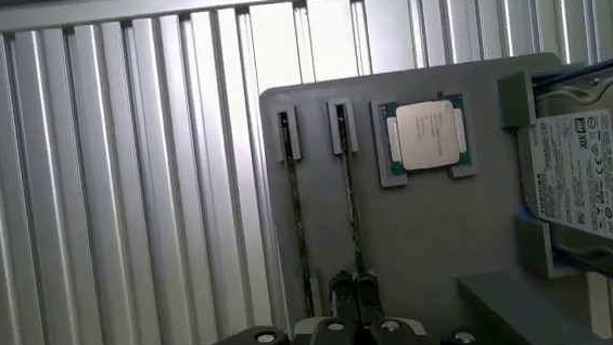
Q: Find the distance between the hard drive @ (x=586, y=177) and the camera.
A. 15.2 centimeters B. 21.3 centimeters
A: B
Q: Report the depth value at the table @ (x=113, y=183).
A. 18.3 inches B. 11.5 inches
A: B
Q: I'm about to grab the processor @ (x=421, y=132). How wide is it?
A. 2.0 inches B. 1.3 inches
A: A
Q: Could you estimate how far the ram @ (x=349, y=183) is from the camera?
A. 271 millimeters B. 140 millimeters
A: A
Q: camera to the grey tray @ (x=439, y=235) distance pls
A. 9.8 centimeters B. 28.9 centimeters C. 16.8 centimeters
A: B
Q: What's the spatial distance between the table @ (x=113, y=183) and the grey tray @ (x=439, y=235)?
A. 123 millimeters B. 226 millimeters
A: B
